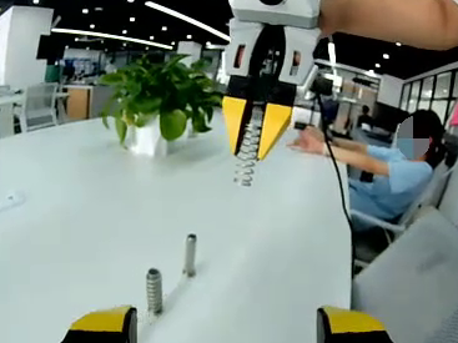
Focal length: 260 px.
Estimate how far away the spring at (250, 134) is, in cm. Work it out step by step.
Physical size: about 6.8 cm
Endpoints: (242, 184), (256, 106)
Apparent size = sqrt((256 - 242)^2 + (184 - 106)^2) = 79 px
Depth = focal length * physical size / apparent size = 260 * 6.8 / 79 = 22.4 cm
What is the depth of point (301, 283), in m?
0.334
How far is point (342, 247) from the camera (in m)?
0.432
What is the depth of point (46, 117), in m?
2.588
